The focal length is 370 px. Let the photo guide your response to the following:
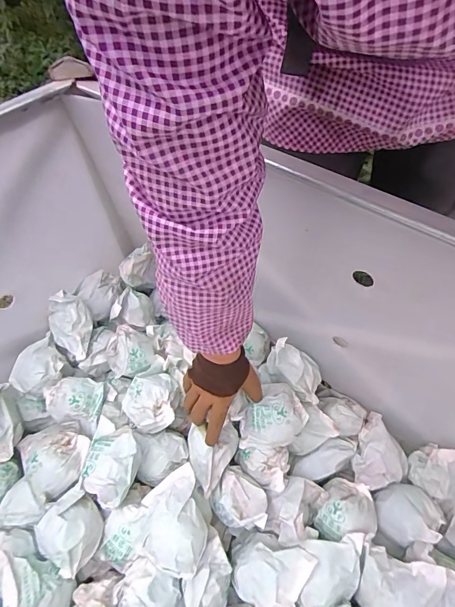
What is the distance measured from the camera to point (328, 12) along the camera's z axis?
17.2cm

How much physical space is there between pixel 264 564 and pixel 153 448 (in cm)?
24.3

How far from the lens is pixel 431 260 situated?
42.3 cm

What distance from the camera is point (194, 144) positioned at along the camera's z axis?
254 mm

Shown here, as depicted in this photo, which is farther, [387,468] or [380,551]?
[387,468]

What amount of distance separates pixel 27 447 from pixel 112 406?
0.147 m

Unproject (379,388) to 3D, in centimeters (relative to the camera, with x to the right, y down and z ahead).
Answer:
(26.0, 14.5, 63.8)

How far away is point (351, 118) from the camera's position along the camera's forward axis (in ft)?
1.427

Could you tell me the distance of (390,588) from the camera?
54.0 centimetres

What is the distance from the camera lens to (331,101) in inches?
17.00

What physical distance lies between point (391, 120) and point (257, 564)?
64.6 cm

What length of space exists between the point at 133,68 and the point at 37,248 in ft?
2.050

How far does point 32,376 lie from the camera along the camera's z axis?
2.331 ft

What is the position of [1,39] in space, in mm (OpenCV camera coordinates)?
(-1331, -1559, 2177)

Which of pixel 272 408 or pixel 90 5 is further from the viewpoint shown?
pixel 272 408

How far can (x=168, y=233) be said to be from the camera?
315 mm

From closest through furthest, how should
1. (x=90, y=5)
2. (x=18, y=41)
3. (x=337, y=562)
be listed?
(x=90, y=5) → (x=337, y=562) → (x=18, y=41)

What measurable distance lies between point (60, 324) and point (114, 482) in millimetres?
309

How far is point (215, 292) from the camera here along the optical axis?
1.215 feet

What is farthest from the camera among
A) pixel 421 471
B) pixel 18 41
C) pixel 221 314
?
pixel 18 41

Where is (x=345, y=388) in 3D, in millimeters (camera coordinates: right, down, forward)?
(222, 158, 705)

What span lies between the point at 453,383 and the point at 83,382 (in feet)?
2.016
